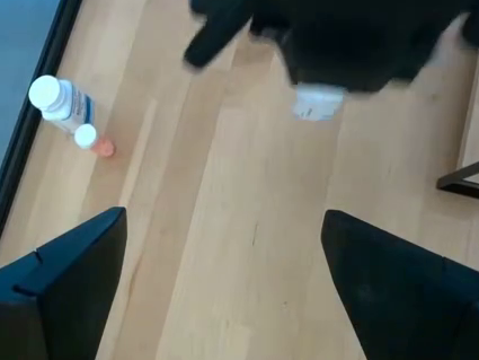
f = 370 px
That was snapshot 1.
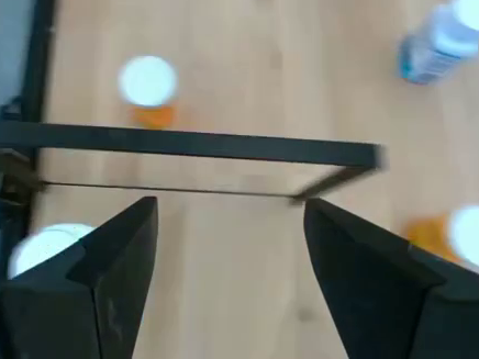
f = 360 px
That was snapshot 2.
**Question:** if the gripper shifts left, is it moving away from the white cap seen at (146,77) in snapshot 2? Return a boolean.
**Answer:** False

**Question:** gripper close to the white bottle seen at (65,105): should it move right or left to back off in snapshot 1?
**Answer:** Right

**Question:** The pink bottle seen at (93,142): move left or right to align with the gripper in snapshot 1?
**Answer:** Right

